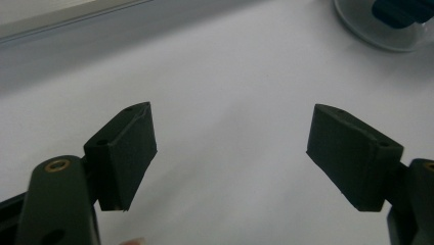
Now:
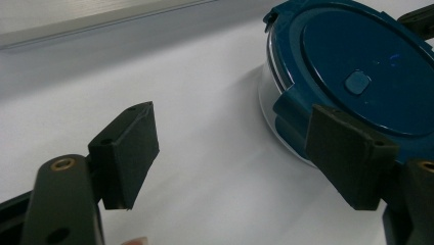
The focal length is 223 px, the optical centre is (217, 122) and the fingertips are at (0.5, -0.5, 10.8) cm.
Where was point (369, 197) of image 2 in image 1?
[373, 198]
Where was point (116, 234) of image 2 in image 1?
[113, 234]
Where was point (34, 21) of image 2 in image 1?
[7, 17]
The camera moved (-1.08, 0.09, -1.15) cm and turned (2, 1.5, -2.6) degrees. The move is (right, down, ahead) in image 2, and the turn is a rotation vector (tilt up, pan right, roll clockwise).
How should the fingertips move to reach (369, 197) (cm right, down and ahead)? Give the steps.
In image 1: (373, 198)
Lens distortion: small
Corrected for the turn = (373, 198) rotated by (-2, -1.5, 2.6) degrees = (363, 212)
Parallax in y = 212 - 197 = 15 px
Pixels from centre = 212 - 122 = 90 px
Depth = (focal length * move down - pixels from centre * move ahead) / parallax = (223 * 0.09 - 90 * (-1.15)) / 15 = (20.07 - (-103.5)) / 15 = 123.57 / 15 = 8.2 cm
Right of the camera = (x - centre x) * depth / focal length = (369 - 217) * 8.2 / 223 = 5.6 cm
Down from the camera = (y - centre y) * depth / focal length = (197 - 122) * 8.2 / 223 = 2.8 cm
Offset = (right, down, depth) - fingertips = (5.6, 2.8, 8.2) - (0.5, -0.5, 10.8) = (5.1, 3.3, -2.6) cm
Would closing now pinch that exact spot? no
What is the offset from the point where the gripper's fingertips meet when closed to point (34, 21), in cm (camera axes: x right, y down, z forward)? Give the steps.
In image 1: (7, 17)
Lens distortion: small
Corrected for the turn = (7, 17) rotated by (-2, -1.5, 2.6) degrees = (4, 14)
Parallax in x = 4 - 34 = -30 px
Pixels from centre = 4 - 217 = -213 px
Depth = (focal length * move right - pixels from centre * move ahead) / parallax = (223 * (-1.08) - (-213) * (-1.15)) / (-30) = (-240.84 - 244.95) / (-30) = -485.79 / (-30) = 16.2 cm
Right of the camera = (x - centre x) * depth / focal length = (34 - 217) * 16.2 / 223 = -13.3 cm
Down from the camera = (y - centre y) * depth / focal length = (21 - 122) * 16.2 / 223 = -7.3 cm
Offset = (right, down, depth) - fingertips = (-13.3, -7.3, 16.2) - (0.5, -0.5, 10.8) = (-13.8, -6.8, 5.4) cm
Would closing now pinch that exact spot? no
